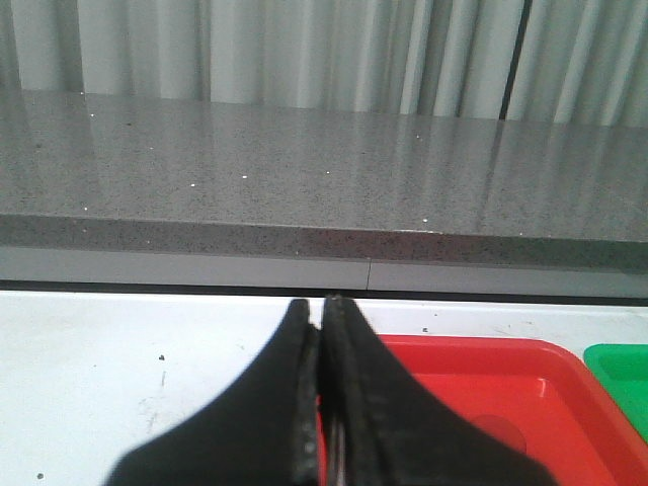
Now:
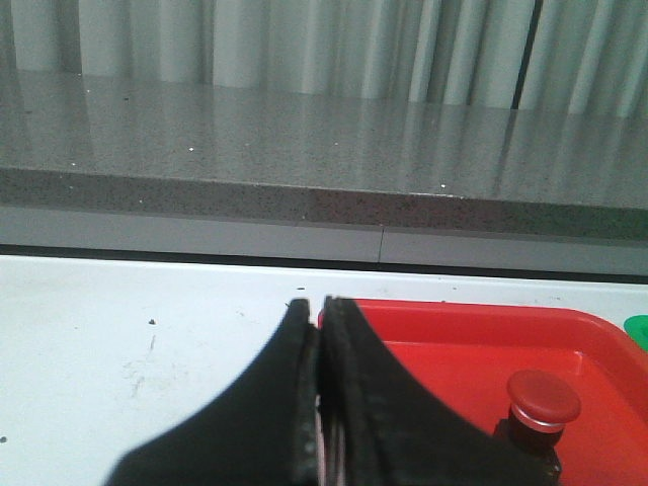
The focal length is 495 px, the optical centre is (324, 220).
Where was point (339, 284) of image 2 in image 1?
hidden
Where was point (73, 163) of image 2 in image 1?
[85, 207]
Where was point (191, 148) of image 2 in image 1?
[193, 184]
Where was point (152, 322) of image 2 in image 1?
[162, 358]
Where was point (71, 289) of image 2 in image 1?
[87, 325]
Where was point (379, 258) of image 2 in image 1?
[367, 286]
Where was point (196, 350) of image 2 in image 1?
[202, 385]
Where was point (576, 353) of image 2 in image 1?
[540, 380]
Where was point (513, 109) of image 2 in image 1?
[501, 120]
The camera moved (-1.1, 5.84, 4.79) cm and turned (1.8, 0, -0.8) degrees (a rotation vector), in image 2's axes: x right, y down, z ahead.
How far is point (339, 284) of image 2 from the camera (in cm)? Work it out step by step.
Same point in image 1: hidden, so can't triangulate
Depth ~ 52.6 cm
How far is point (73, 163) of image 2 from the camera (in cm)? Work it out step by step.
Same point in image 1: (85, 207)
Lens distortion: small
Corrected for the turn = (85, 207) rotated by (-1.8, 0, 0.8) degrees = (85, 219)
Disparity in y = 219 - 163 = 56 px
Pixels from centre = 219 - 220 = -1 px
Depth = (focal length * move down - pixels from centre * move ahead) / disparity = (495 * 5.84 - (-1) * 4.79) / 56 = (2890.8 - (-4.79)) / 56 = 2895.59 / 56 = 51.7 cm
